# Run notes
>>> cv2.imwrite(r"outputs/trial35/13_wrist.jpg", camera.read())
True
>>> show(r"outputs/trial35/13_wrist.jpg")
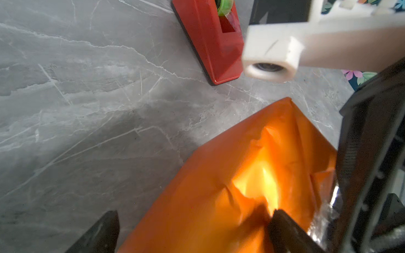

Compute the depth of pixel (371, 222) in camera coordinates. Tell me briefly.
It's about 8.0 centimetres away.
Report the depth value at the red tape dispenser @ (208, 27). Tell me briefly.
24.5 centimetres from the camera.
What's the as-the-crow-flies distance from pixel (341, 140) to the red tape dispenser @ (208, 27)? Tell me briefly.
They're about 20.7 centimetres apart.
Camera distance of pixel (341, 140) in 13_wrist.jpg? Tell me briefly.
The depth is 10.2 centimetres.
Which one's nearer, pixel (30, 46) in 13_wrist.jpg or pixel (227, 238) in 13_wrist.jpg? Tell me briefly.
That would be pixel (227, 238) in 13_wrist.jpg.
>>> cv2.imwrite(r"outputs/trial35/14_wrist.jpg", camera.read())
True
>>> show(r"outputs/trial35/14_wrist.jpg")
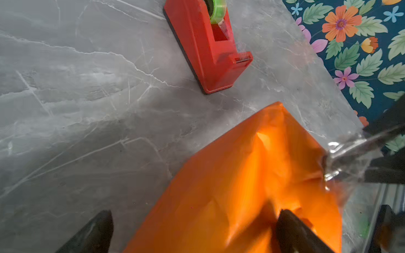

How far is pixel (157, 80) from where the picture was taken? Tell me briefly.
Looks like 23.4 centimetres.
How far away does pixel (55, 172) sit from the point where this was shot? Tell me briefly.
Pixel (55, 172) sits about 15.9 centimetres away.
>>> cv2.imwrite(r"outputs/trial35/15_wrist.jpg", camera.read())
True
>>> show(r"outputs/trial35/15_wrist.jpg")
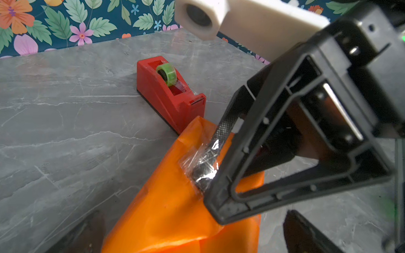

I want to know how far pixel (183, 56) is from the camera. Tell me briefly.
53.6 centimetres.
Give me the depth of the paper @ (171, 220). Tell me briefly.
Around 11.6 centimetres.
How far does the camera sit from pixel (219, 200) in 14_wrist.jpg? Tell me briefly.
Pixel (219, 200) in 14_wrist.jpg sits about 8.5 centimetres away.
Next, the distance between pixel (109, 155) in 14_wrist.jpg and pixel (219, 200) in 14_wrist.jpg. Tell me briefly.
14.0 centimetres or so.
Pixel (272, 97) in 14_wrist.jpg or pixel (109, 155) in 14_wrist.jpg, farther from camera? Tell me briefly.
The more distant is pixel (272, 97) in 14_wrist.jpg.
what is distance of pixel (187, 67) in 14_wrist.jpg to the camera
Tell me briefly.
Close to 26.6 centimetres.
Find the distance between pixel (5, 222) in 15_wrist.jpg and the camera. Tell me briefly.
It's roughly 20.1 centimetres from the lens.
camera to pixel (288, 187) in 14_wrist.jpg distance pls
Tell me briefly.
That's 10.1 centimetres.
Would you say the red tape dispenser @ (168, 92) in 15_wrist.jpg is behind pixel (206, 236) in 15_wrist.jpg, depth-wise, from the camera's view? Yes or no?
Yes
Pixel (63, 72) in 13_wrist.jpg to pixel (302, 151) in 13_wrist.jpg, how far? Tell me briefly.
Looks like 22.7 centimetres.
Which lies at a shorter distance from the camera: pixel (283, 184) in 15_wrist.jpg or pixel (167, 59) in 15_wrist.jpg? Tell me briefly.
Pixel (283, 184) in 15_wrist.jpg is the nearer one.
